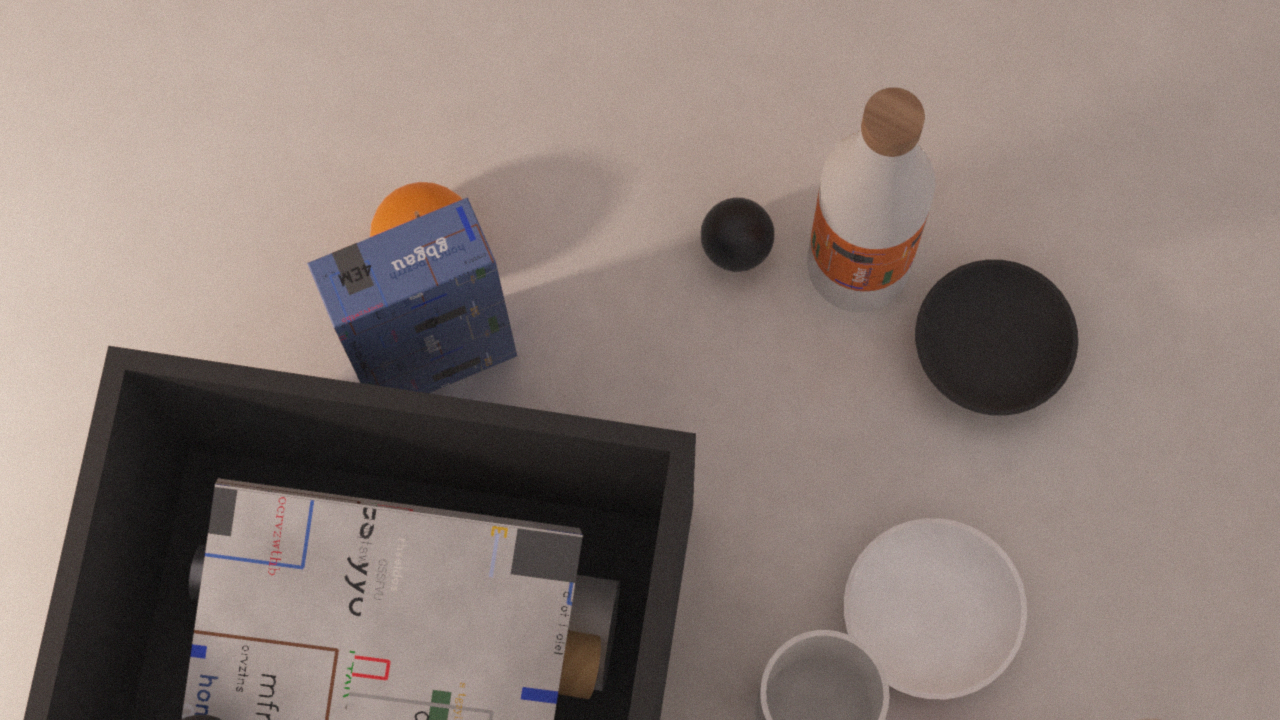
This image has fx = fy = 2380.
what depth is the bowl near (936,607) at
roughly 1.33 m
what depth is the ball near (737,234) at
roughly 1.35 m
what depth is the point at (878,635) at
roughly 1.32 m
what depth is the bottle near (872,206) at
roughly 1.23 m
